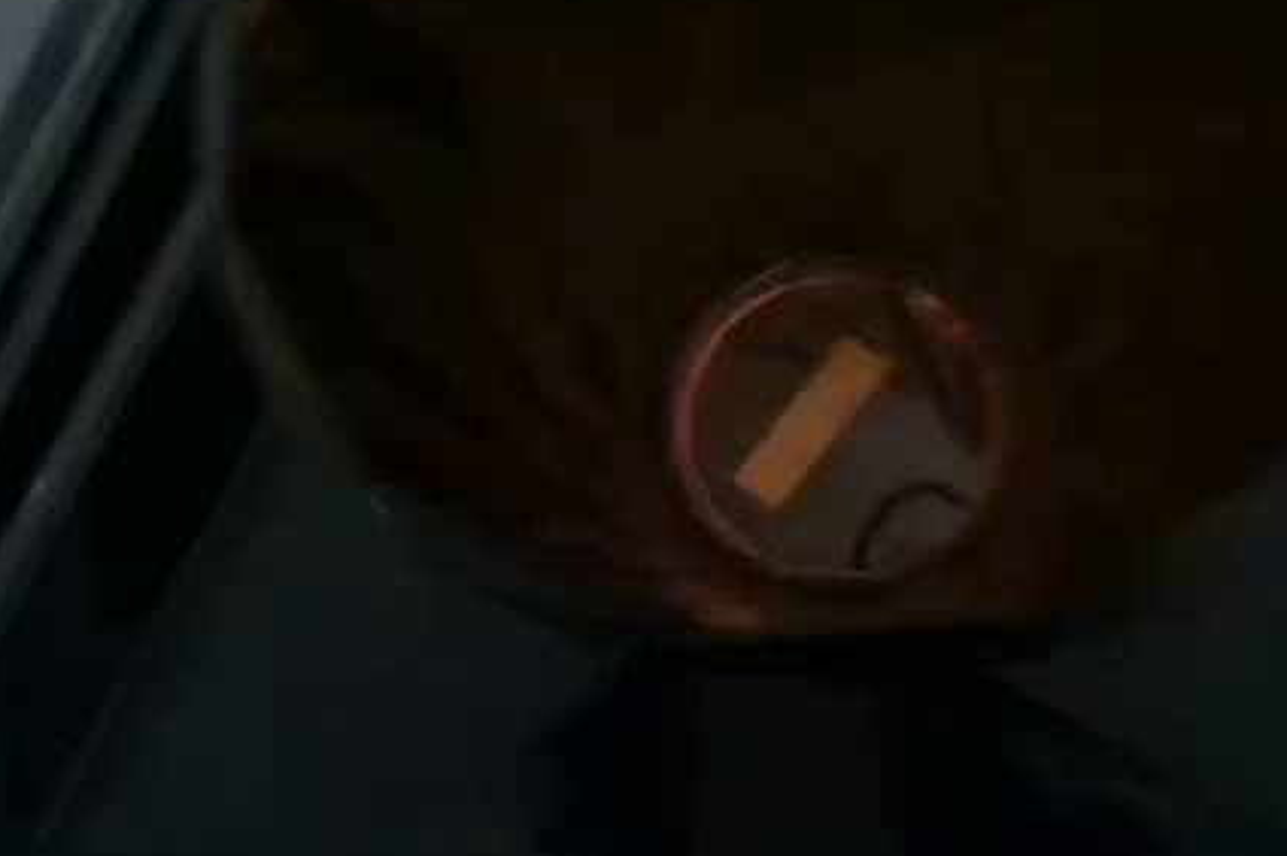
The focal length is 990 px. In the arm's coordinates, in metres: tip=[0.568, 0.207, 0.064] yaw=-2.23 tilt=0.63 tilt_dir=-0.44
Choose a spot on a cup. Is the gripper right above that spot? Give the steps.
Cup: at (836, 438)
Going straight down, the gripper lands at: (833, 716)
Gap right in the picture ~ 0.003 m
Gap up in the picture ~ 0.044 m
Picture right, in the arm's axes = (cos(yaw), sin(yaw)) = (cos(-2.23), sin(-2.23)) = (-0.612, -0.790)
Picture up, in the arm's axes = (-sin(yaw), cos(yaw)) = (0.790, -0.612)
Move = gap right * picture right + gap up * picture up = 0.003 * (-0.612, -0.790) + 0.044 * (0.790, -0.612) = (0.033, -0.029) m
Target = tip + move = (0.568, 0.207) + (0.033, -0.029) = (0.601, 0.178) m
Length of the move = sqrt(0.033**2 + (-0.029)**2) = 0.044 m
Lined up (within 0.02 m)? 0.044 >= 0.02, so no
